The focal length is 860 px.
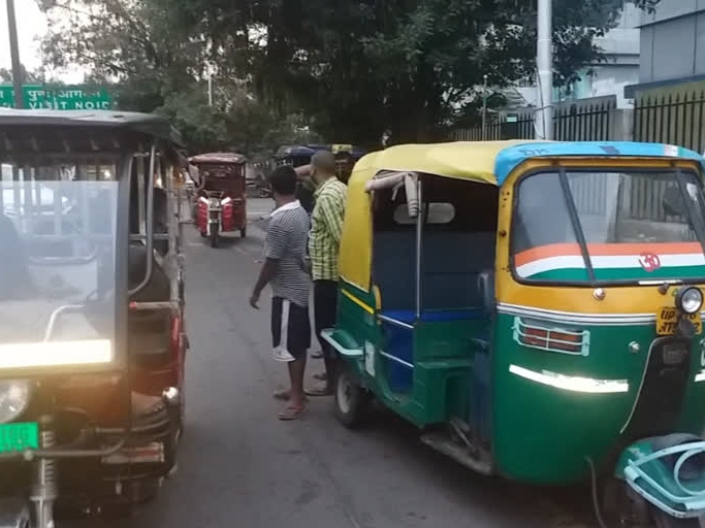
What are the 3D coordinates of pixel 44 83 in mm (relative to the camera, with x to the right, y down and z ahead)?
(-10860, -6395, 30378)

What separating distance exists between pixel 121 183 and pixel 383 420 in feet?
10.7

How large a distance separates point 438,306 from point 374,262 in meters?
0.52

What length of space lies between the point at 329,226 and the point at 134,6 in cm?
2621

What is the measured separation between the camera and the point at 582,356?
383 cm

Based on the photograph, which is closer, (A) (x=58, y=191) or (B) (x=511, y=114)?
(A) (x=58, y=191)

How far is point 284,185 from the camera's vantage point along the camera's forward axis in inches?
246

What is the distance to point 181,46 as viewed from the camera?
14905 millimetres

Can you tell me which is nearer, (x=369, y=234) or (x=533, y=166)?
(x=533, y=166)

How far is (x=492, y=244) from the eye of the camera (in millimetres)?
5902

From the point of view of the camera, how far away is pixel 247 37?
13061 millimetres

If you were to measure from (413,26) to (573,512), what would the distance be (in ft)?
25.9

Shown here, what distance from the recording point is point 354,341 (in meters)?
5.96

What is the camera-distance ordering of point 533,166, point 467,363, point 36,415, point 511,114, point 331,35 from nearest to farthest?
1. point 36,415
2. point 533,166
3. point 467,363
4. point 331,35
5. point 511,114

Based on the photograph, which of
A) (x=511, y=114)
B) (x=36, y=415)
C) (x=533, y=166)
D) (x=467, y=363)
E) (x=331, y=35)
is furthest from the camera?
(x=511, y=114)

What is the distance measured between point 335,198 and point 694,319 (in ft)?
10.1

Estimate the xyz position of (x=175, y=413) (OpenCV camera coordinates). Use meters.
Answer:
(-0.80, 0.68, 3.91)

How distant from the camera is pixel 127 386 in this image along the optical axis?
11.5ft

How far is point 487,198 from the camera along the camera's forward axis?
591 cm

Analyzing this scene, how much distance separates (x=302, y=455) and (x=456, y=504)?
49.1 inches

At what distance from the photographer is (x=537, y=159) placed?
13.4 ft

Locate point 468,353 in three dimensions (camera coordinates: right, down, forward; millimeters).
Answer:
(689, 533, 5161)
